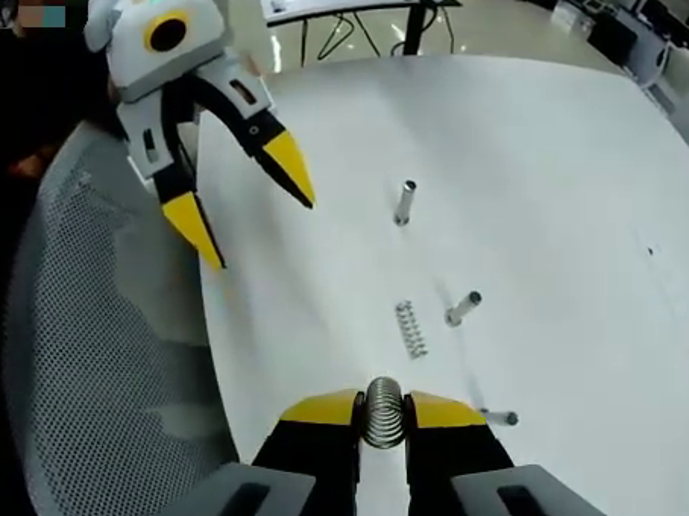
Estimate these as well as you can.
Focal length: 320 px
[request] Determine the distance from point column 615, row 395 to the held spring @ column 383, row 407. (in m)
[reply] About 0.326 m.
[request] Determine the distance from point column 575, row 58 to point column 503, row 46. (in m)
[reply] About 1.074 m.
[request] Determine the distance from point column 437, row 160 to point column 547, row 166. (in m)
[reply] About 0.173 m.
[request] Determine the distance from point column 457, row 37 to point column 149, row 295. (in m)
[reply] About 2.820 m.
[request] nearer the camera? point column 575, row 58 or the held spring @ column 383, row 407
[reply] The held spring @ column 383, row 407.
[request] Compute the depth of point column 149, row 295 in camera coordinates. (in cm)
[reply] About 27.3 cm.
